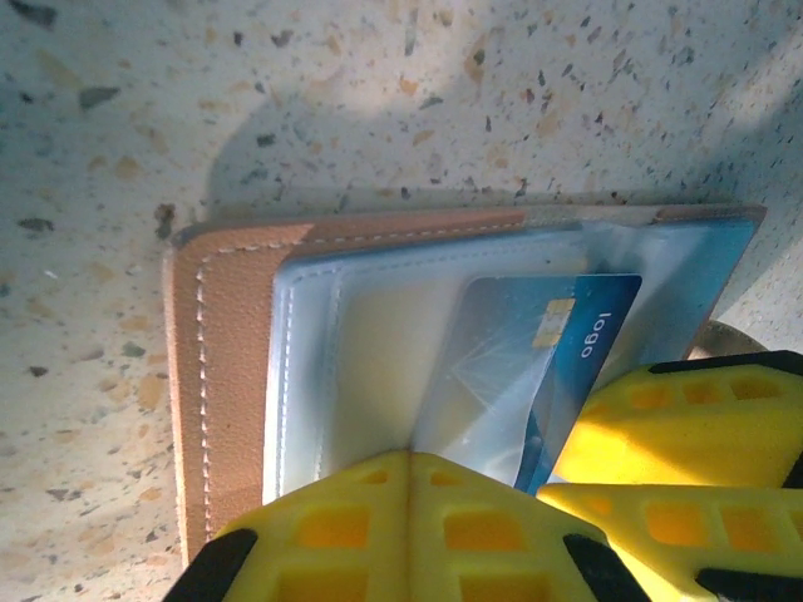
fingertip centering move for the brown card holder at x=218, y=270 (mm; positive means left and up) = 24, 48
the blue credit card at x=531, y=337 lateral offset from jaws (mm; count left as positive) = -25
Image-frame vertical shift to point the fingers at the blue credit card at x=531, y=337 = up
fingers to the blue credit card at x=531, y=337 forward along the approach axis (mm) = 18
